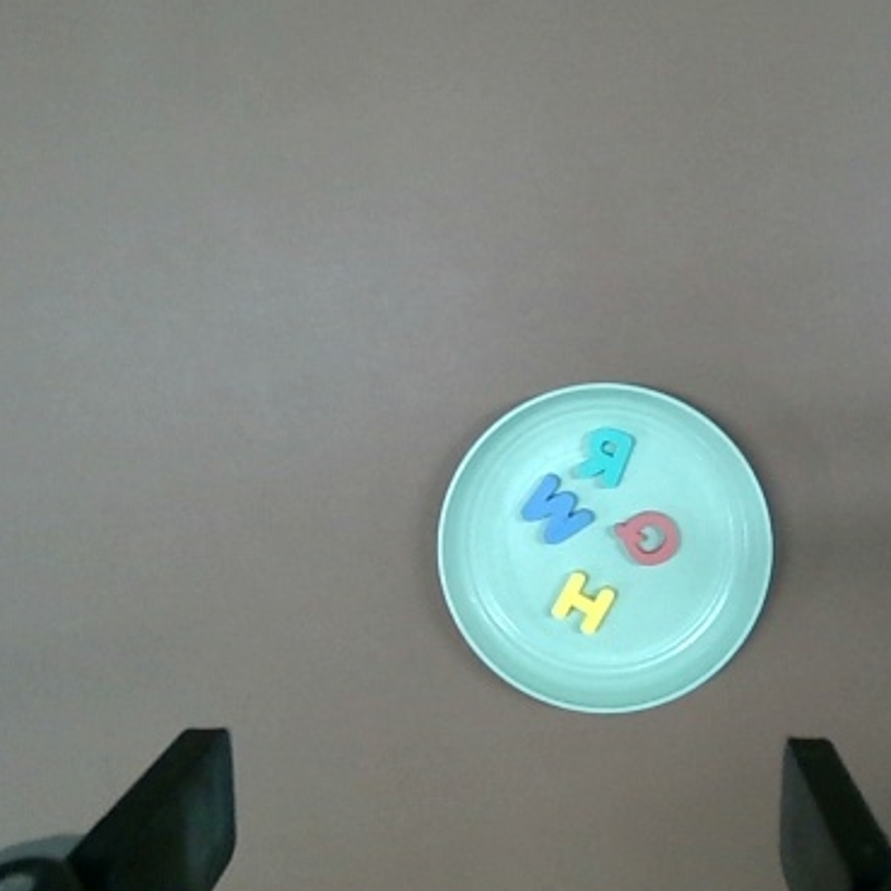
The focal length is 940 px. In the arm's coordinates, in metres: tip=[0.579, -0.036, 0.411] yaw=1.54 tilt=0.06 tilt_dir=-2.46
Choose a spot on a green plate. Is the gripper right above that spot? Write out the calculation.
Green plate: pixel (687, 603)
Spot straight below the gripper: (579, 503)
Offset right in the picture ~ 0.066 m
Offset up in the picture ~ -0.063 m
Picture right, in the arm's axes = (cos(yaw), sin(yaw)) = (cos(1.54), sin(1.54)) = (0.031, 1.000)
Picture up, in the arm's axes = (-sin(yaw), cos(yaw)) = (-1.000, 0.031)
Move = offset right * picture right + offset up * picture up = 0.066 * (0.031, 1.000) + (-0.063) * (-1.000, 0.031) = (0.065, 0.064) m
Target = tip + move = (0.579, -0.036) + (0.065, 0.064) = (0.644, 0.028) m
Length of the move = sqrt(0.065**2 + 0.064**2) = 0.091 m
Lined up (within 0.02 m)? 0.091 >= 0.02, so no
